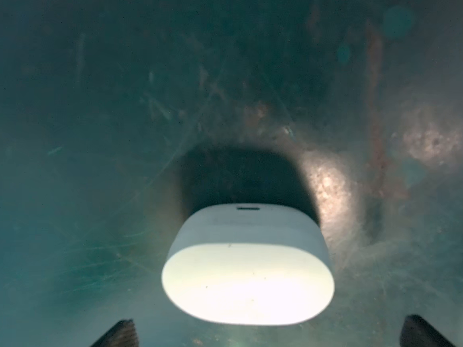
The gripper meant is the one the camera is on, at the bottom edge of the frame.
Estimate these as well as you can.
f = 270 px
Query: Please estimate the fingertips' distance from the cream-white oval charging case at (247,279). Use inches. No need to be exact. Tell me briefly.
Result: approx 1 in
